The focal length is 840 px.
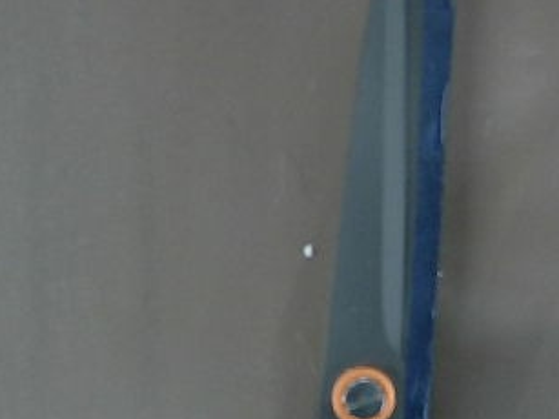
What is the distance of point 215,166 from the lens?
0.159 meters

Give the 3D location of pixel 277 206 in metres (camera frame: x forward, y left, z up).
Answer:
(0.160, 0.000, 0.000)

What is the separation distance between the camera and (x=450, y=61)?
15.6cm

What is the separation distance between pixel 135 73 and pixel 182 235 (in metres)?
0.031

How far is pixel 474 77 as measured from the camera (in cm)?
15.7

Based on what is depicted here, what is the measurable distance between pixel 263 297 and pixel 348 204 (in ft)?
0.082

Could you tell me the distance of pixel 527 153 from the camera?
159mm

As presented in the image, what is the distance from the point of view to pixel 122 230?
0.527ft

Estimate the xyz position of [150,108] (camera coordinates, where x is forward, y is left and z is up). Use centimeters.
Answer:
(15.7, 2.4, 1.9)

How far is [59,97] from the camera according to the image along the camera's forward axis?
157 millimetres

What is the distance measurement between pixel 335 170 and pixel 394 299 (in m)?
0.027

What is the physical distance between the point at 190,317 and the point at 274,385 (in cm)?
2.1

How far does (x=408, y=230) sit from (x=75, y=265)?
0.063 meters

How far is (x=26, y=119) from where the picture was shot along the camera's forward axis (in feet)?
0.516

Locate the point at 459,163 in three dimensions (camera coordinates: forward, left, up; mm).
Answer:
(159, -34, 9)

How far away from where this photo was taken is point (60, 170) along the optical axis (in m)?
0.159

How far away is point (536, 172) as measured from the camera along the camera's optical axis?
15.9cm
